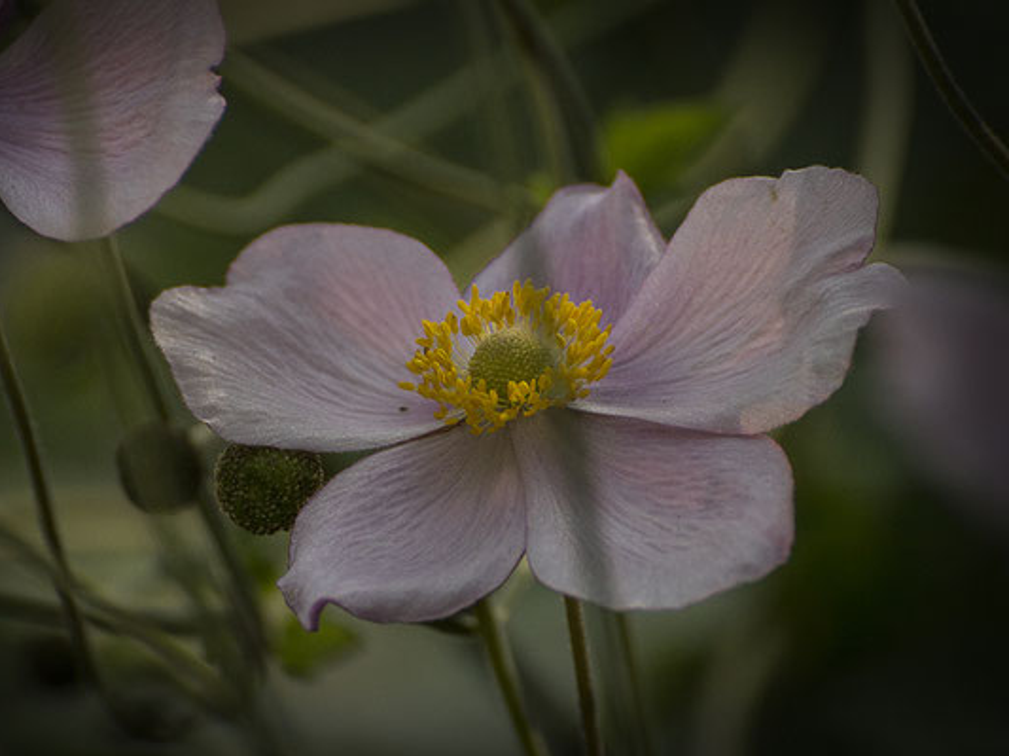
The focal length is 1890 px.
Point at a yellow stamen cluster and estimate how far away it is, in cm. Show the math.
Position in the image: (510, 357)
Opposite edges: (398, 385), (610, 330)
Span in the image = √((610 − 398)² + (385 − 330)²) = 219 px
True span ≈ 2.0 cm
Depth = focal length × true span / span in the image = 1890 × 2.0 / 219 = 17.3 cm
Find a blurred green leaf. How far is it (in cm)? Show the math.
Position in the image: (659, 141)
Opposite edges: (610, 158), (724, 116)
Span in the image = √((724 − 610)² + (158 − 116)²) = 121 px
True span ≈ 1.4 cm
Depth = focal length × true span / span in the image = 1890 × 1.4 / 121 = 21.9 cm
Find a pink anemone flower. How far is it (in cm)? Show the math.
Position in the image: (538, 389)
Opposite edges: (220, 434), (890, 298)
Span in the image = √((890 − 220)² + (434 − 298)²) = 684 px
True span ≈ 5.7 cm
Depth = focal length × true span / span in the image = 1890 × 5.7 / 684 = 15.8 cm
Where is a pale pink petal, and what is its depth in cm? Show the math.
Position in the image: (750, 307)
Opposite edges: (637, 417), (871, 190)
Span in the image = √((871 − 637)² + (417 − 190)²) = 326 px
True span ≈ 2.6 cm
Depth = focal length × true span / span in the image = 1890 × 2.6 / 326 = 15.1 cm
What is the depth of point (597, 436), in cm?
16.3
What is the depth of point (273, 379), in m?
0.16
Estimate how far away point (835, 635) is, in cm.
24.9
